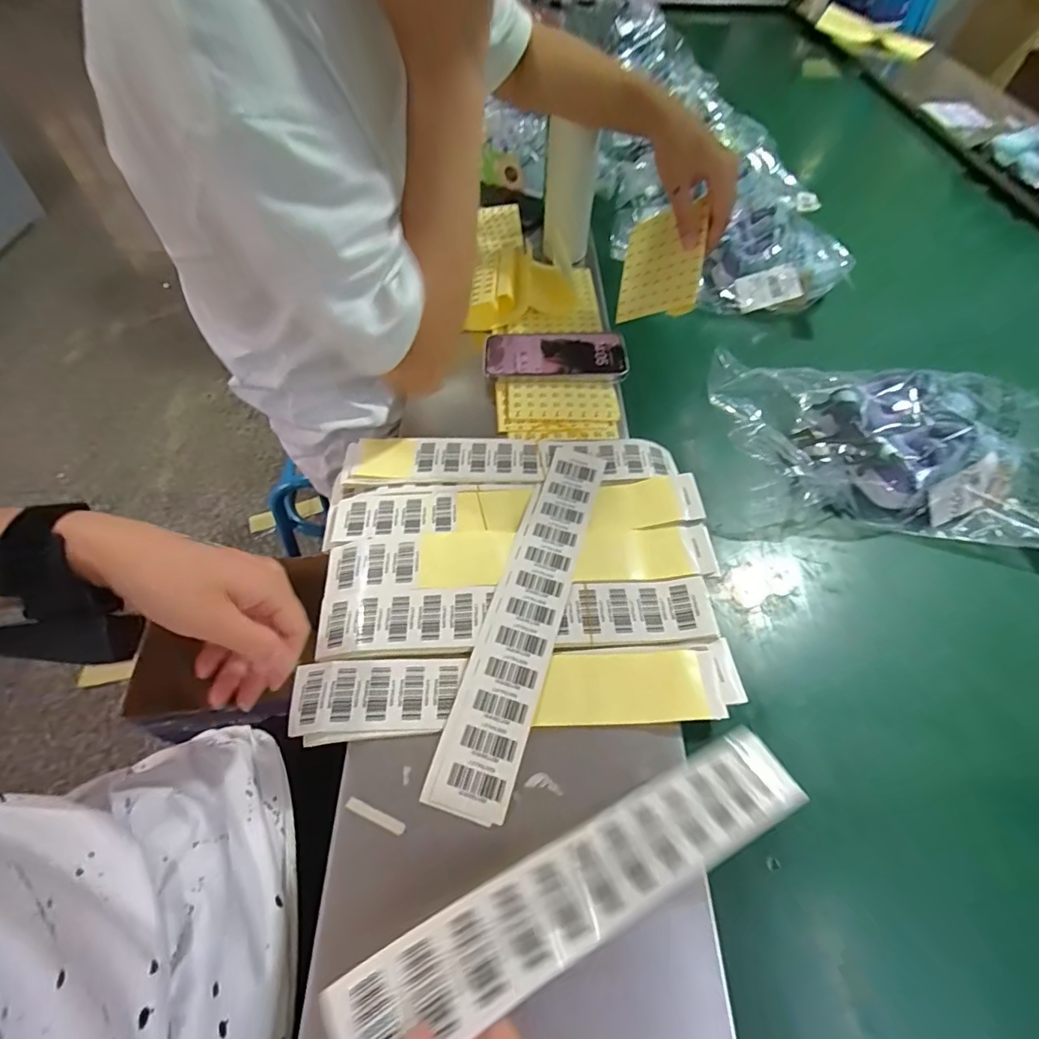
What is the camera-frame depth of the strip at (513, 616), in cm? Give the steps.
Edges: (581, 453), (459, 816)
Real span across the view ≈ 31.5 cm
Span in the image = √((581 − 459)² + (816 − 453)²) = 383 px
Focal length ≈ 500 px
Depth = focal length × real span / span in the image = 500 × 31.5 / 383 = 41.1 cm
